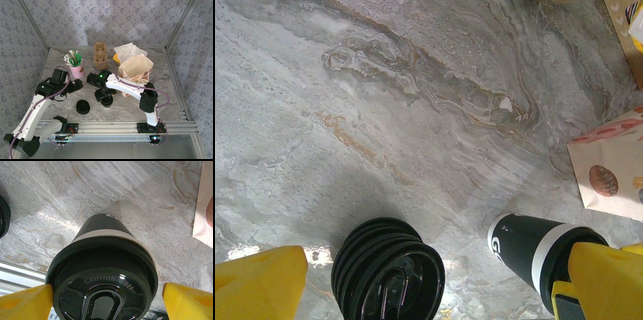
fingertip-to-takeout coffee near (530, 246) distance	20.6 cm
